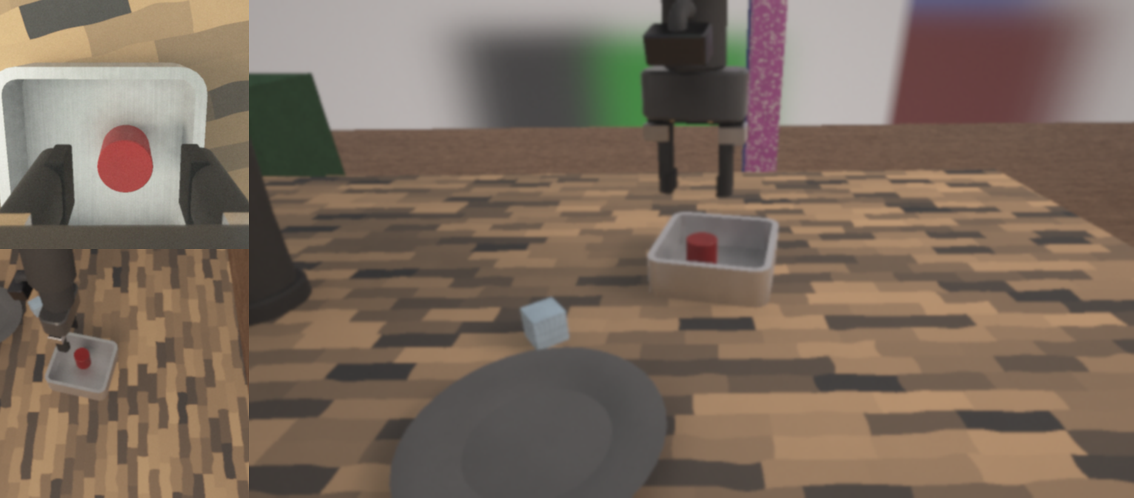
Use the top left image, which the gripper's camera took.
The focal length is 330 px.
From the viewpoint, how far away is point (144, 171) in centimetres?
19.4

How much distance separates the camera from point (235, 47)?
0.216 metres

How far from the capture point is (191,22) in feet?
0.697

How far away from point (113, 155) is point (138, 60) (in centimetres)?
6.8

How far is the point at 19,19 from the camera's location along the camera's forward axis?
0.700 ft

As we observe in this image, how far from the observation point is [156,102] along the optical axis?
22.2 centimetres

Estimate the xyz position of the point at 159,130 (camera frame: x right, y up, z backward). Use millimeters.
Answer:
(24, -4, -227)

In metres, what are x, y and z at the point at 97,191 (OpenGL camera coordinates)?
(-0.020, -0.049, -0.239)

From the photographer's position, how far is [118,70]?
181 mm

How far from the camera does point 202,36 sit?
8.44 inches

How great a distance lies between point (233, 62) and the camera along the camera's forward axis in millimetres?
218

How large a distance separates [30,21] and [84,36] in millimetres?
37

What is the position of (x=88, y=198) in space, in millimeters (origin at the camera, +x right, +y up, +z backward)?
(-26, -54, -240)

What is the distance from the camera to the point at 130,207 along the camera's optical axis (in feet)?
0.792
